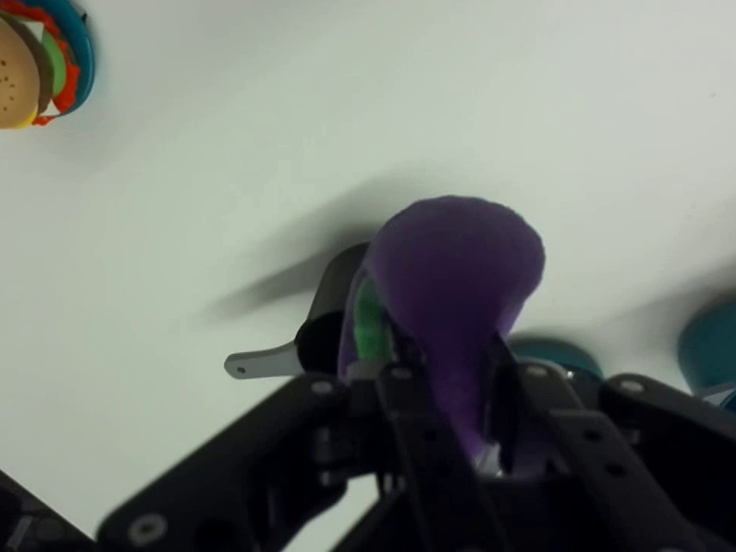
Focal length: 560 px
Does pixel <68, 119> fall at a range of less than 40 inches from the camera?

Yes

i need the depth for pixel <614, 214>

16.5 inches

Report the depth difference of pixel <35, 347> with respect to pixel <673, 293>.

3.4 inches

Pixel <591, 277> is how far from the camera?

17.7 inches

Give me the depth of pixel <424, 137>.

15.4 inches

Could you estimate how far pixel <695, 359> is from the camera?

17.6 inches

